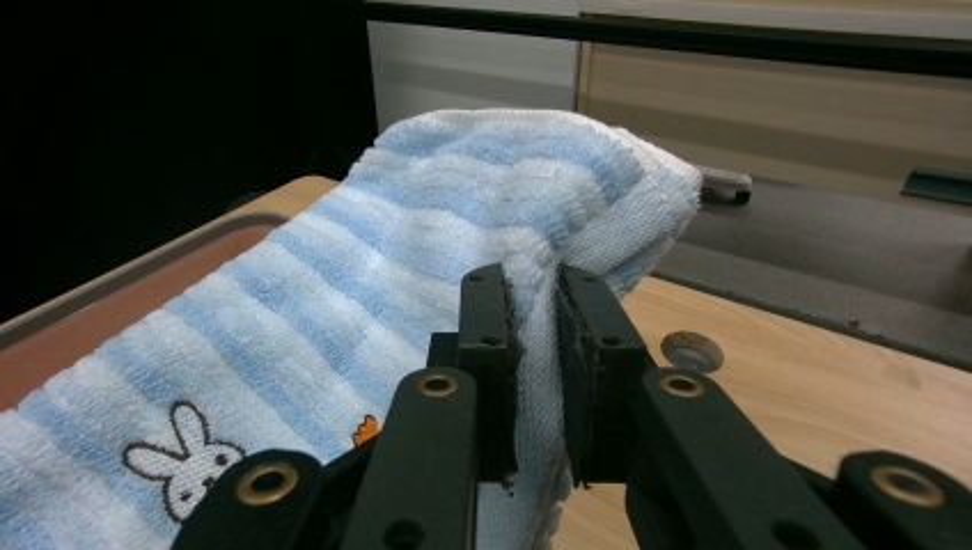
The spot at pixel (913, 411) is 0 millimetres above the work surface.
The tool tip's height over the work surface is 223 millimetres.
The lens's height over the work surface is 294 millimetres.
